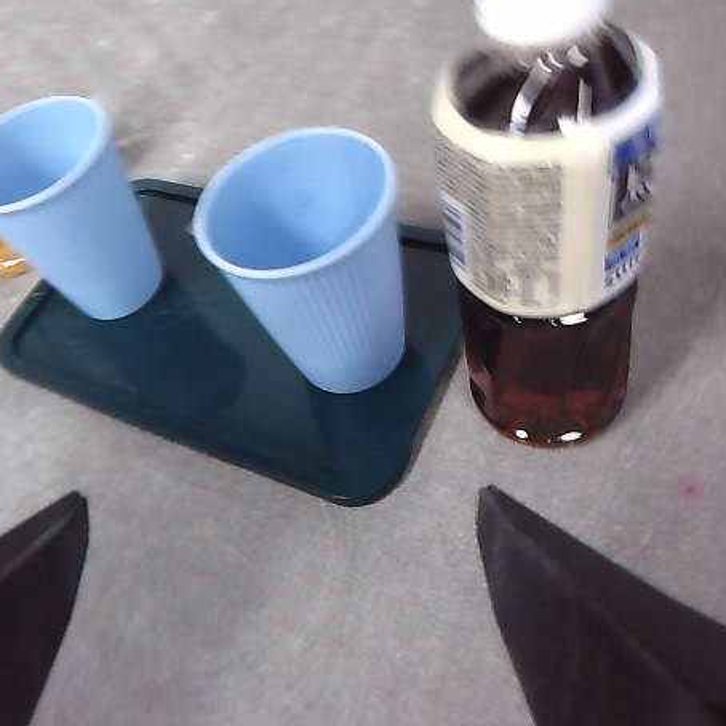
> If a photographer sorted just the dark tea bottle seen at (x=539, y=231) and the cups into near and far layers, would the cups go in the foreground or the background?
the background
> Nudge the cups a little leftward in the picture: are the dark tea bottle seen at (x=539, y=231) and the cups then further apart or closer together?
further apart
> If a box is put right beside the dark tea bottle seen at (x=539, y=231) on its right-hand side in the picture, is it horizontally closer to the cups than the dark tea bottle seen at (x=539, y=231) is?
no
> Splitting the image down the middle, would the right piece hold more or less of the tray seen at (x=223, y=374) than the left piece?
less
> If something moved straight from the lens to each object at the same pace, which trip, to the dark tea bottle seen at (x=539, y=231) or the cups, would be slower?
the cups
